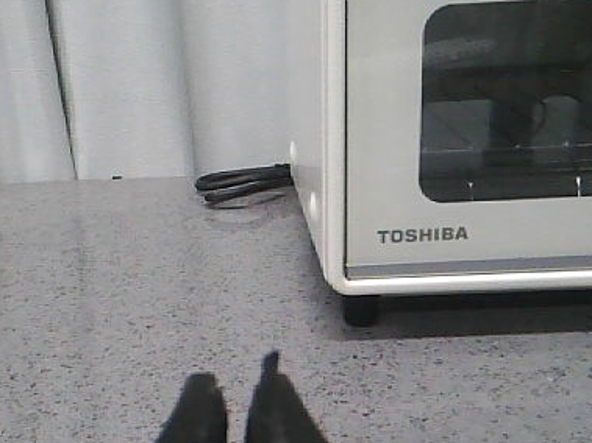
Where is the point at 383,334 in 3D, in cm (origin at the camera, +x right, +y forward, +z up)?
(4.3, 38.3, -5.6)

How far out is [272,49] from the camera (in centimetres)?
66.7

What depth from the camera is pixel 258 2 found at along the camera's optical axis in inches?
25.75

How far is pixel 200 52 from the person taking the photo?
0.665 metres

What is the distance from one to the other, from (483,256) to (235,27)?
0.376m

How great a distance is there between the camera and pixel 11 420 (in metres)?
0.318

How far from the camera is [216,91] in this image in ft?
2.220

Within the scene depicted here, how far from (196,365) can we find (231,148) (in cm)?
36.1

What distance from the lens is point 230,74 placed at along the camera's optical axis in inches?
26.47

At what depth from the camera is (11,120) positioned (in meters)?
0.655

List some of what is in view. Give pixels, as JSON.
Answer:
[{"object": "black cord", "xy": [244, 184]}]

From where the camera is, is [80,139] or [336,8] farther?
[80,139]

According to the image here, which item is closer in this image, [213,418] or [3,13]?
[213,418]

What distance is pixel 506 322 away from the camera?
38.8 centimetres

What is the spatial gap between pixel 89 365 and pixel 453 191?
0.618 ft

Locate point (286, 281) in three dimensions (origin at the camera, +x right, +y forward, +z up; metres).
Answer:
(-0.006, 0.451, -0.035)

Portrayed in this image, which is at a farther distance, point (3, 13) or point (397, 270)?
point (3, 13)

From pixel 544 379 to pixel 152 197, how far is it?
0.365 m
